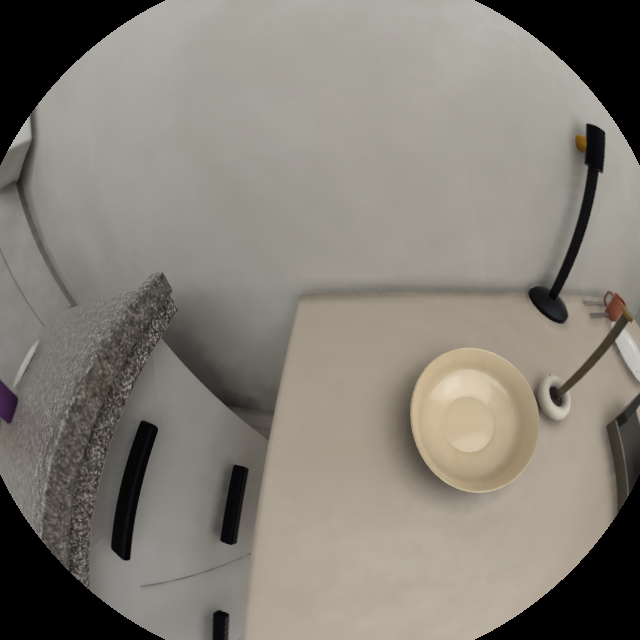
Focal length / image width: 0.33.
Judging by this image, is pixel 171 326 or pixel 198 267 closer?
pixel 198 267

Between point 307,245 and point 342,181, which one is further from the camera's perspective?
point 307,245

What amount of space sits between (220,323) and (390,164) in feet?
1.844

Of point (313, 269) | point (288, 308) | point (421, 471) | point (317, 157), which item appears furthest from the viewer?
point (288, 308)

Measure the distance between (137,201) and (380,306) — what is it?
59.6 cm

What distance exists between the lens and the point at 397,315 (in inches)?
15.43

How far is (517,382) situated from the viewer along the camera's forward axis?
0.208 metres

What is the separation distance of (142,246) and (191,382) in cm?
36.7

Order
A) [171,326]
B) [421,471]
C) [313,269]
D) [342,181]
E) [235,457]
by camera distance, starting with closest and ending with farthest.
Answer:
[421,471], [342,181], [313,269], [235,457], [171,326]

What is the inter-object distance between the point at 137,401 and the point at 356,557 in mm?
398

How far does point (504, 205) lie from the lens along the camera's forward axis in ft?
0.865

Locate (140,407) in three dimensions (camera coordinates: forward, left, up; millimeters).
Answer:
(260, 315, -153)

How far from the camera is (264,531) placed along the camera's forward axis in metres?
0.161

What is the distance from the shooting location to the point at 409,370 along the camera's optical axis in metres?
0.305

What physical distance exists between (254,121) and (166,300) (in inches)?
12.52

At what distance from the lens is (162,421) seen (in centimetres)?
30.5

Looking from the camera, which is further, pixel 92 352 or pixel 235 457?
pixel 235 457

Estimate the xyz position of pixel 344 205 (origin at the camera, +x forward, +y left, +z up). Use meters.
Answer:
(0.327, -0.042, 0.195)

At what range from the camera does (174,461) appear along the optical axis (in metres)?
0.305

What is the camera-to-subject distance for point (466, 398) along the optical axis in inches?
9.67

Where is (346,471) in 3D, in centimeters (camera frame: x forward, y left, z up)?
(21.5, -3.2, -18.5)

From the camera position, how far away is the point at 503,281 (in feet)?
1.254

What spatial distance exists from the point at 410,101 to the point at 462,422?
1.561ft
